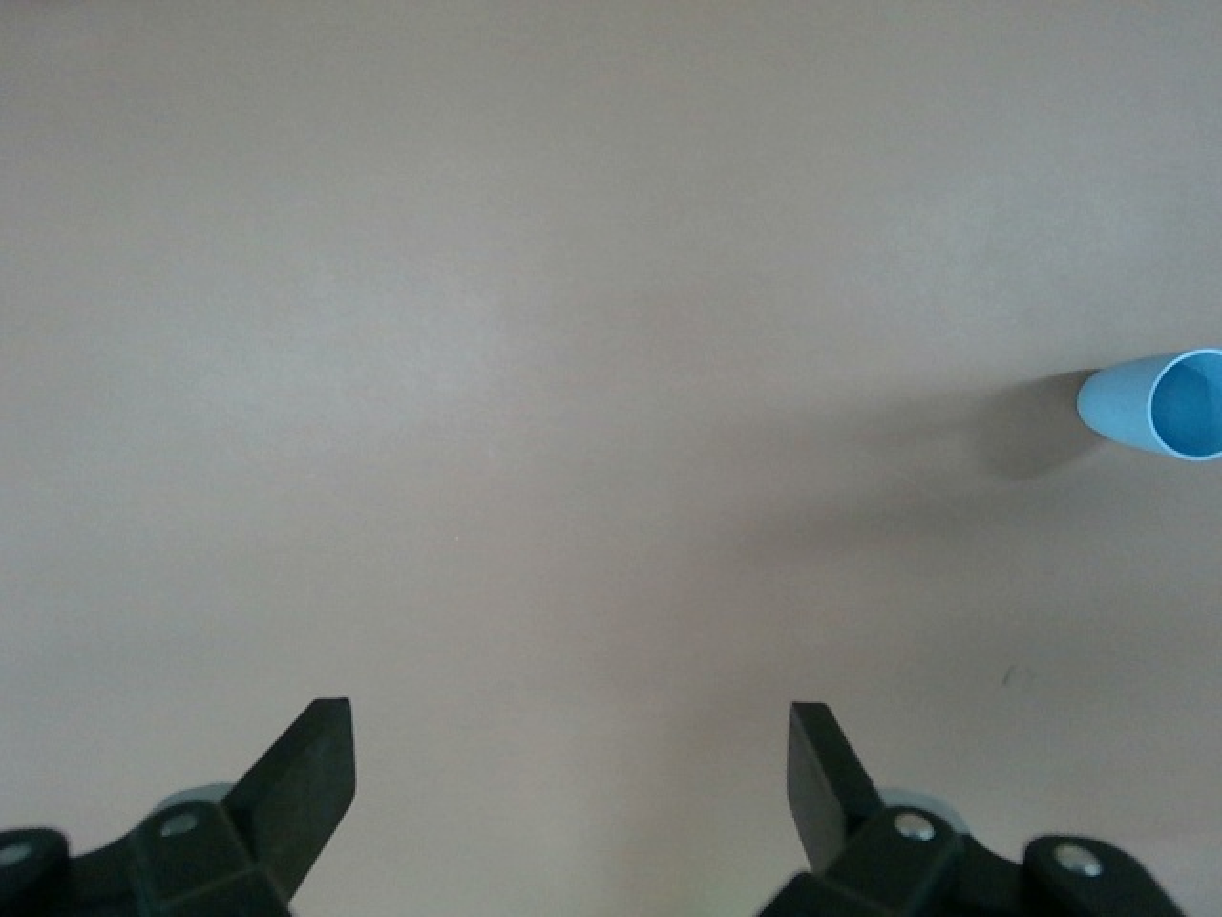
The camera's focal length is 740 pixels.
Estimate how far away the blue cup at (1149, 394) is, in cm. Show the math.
Actual span ≈ 6.7 cm
Edge pixels: (1149, 358), (1149, 449)
Span in pixels = 449 − 358 = 91 px
Depth = focal length × actual span ÷ span in pixels = 740 × 6.7 ÷ 91 = 54.5 cm
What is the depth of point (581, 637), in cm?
64.5
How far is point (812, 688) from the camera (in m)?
0.647
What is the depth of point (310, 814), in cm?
13.2
